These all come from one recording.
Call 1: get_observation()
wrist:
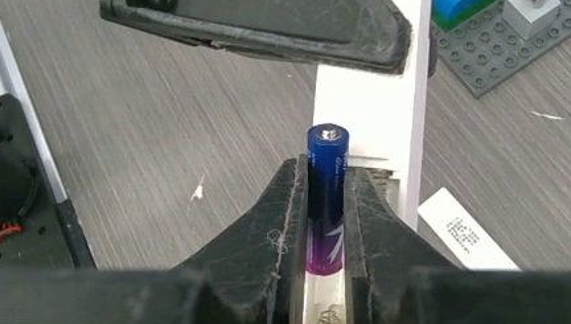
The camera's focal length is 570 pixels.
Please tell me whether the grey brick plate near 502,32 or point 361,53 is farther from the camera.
The grey brick plate near 502,32.
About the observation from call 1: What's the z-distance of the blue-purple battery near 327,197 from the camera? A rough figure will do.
Depth: 15 cm.
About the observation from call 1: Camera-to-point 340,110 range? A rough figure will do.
Somewhere near 16 cm.
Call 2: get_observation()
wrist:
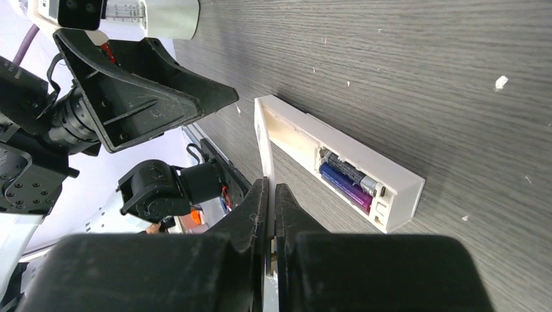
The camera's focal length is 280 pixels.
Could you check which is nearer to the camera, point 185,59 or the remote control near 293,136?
The remote control near 293,136 is closer.
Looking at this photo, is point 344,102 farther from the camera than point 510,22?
yes
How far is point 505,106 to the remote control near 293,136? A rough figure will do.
The distance is about 12 cm.
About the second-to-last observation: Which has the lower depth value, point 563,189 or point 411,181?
Point 411,181, I think.
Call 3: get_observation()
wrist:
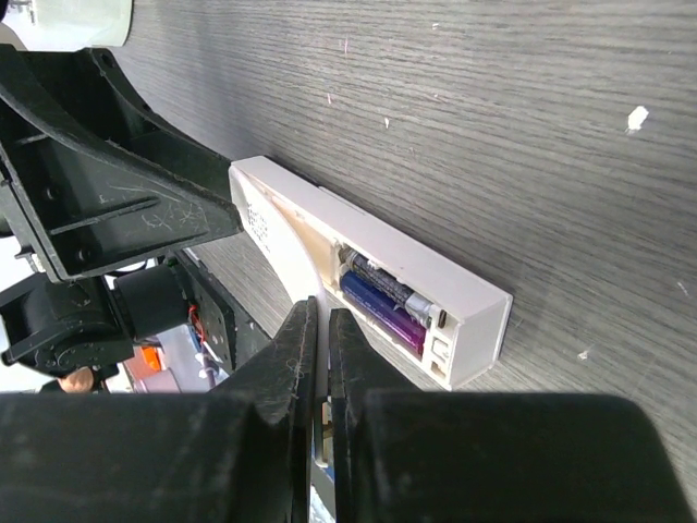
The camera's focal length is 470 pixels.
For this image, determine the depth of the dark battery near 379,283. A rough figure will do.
It's 16 cm away.
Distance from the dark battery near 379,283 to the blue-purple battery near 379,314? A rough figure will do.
1 cm or so.
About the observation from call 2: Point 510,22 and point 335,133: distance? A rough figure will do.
It's about 10 cm.
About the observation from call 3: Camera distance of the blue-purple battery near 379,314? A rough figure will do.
Roughly 16 cm from the viewpoint.
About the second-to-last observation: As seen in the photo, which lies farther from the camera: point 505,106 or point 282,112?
I'd go with point 282,112.
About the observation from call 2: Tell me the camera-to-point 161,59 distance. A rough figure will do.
29 cm from the camera.
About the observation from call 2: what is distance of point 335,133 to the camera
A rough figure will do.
18 cm or so.
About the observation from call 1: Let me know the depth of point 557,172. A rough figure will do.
Estimated at 43 cm.
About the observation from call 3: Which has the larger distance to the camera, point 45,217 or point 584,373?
Point 45,217 lies farther out.
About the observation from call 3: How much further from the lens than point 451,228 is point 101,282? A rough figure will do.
Approximately 26 cm.
